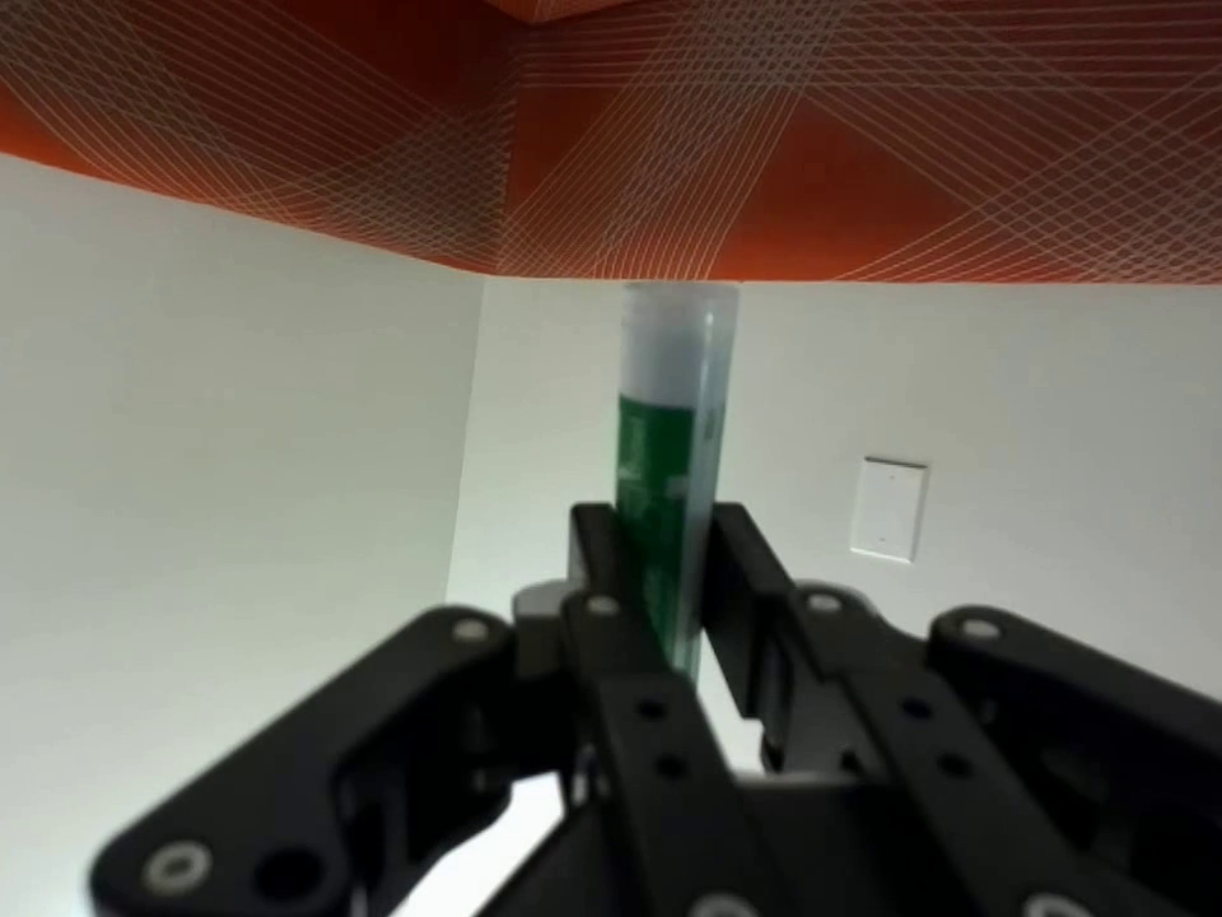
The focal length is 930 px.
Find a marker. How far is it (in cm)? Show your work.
Location: (661, 440)
Edges: (615, 475), (717, 483)
Size in the image = √((717 - 615)² + (483 - 475)²) = 102 px
Physical size ≈ 1.7 cm
Distance from the camera = focal length · physical size / size in the image = 930 · 1.7 / 102 = 15.5 cm
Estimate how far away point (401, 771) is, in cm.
10.3
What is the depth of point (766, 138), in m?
1.09
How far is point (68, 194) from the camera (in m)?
1.07
